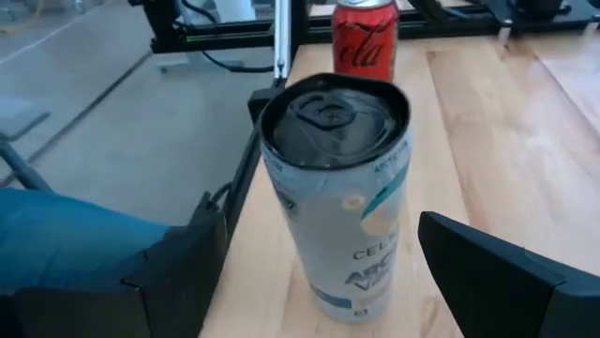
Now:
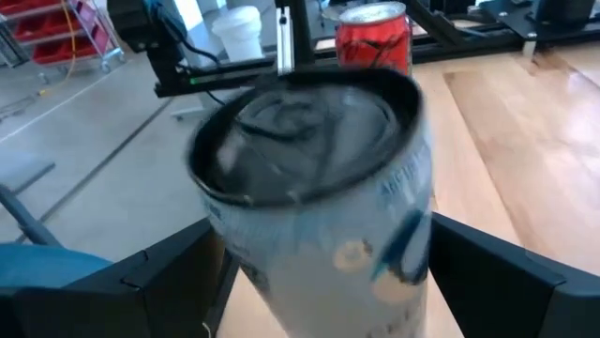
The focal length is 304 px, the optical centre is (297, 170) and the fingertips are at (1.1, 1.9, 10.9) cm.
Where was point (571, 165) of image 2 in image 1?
[514, 142]
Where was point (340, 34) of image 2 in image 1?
[336, 14]
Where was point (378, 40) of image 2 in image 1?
[369, 24]
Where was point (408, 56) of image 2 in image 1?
[393, 40]
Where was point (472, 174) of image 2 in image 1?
[437, 144]
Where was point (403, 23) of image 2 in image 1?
[392, 9]
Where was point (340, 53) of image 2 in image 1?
[335, 31]
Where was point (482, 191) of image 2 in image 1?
[442, 159]
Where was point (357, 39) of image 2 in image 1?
[351, 21]
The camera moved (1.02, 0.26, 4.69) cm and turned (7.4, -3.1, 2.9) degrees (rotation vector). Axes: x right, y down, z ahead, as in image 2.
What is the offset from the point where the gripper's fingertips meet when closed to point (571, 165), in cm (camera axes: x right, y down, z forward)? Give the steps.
Same point in image 1: (514, 142)
Lens distortion: small
Without the rotation = (514, 142) rotated by (-7.4, 3.1, -2.9) degrees = (538, 169)
Parallax in x = 538 − 571 = -33 px
Pixels from centre = 538 − 297 = 241 px
Depth = (focal length × move right − pixels from centre × move ahead) ÷ parallax = (304 × 1.02 − 241 × 4.69) ÷ (-33) = (310.08 − 1130.29) ÷ (-33) = -820.21 ÷ (-33) = 24.9 cm
Right of the camera ≈ 22.8 cm
Down from the camera ≈ -0.4 cm
From the fingertips = (right, down, depth) − fingertips = (22.8, -0.4, 24.9) − (1.1, 1.9, 10.9) = (21.7, -2.3, 14.0) cm
Between the fingers? no
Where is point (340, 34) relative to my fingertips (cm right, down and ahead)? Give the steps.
Same point in image 1: (336, 14)
Lens distortion: small
Without the rotation = (336, 14) rotated by (-7.4, 3.1, -2.9) degrees = (344, 58)
Parallax in y = 58 − 34 = 24 px
Pixels from centre = 58 − 170 = -112 px
Depth = (focal length × move down − pixels from centre × move ahead) ÷ parallax = (304 × 0.26 − (-112) × 4.69) ÷ 24 = (79.04 − (-525.28)) ÷ 24 = 604.32 ÷ 24 = 25.2 cm
Right of the camera = (x − centre x) × depth ÷ focal length = (340 − 297) × 25.2 ÷ 304 = 3.6 cm
Down from the camera = (y − centre y) × depth ÷ focal length = (34 − 170) × 25.2 ÷ 304 = -11.3 cm
From the fingertips = (right, down, depth) − fingertips = (3.6, -11.3, 25.2) − (1.1, 1.9, 10.9) = (2.5, -13.2, 14.3) cm
Between the fingers? no
